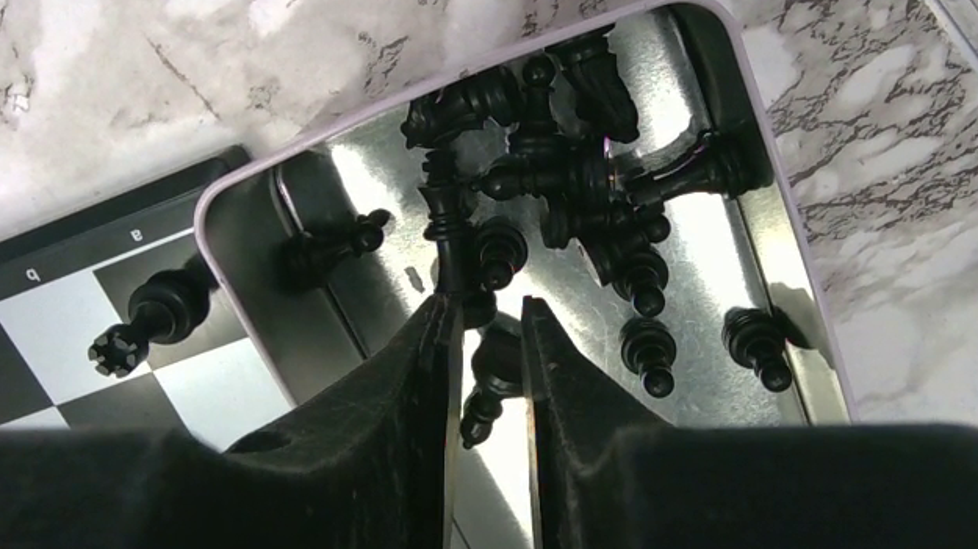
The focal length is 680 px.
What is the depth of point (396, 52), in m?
0.17
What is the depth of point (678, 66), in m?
0.17
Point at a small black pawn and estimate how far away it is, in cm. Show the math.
Location: (645, 337)
Edge pixels: (623, 358), (675, 358)
Apparent size = 675 - 623 = 52 px
Real size: about 1.4 cm
Depth = focal length * real size / apparent size = 680 * 1.4 / 52 = 18.3 cm
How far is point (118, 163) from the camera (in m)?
0.18
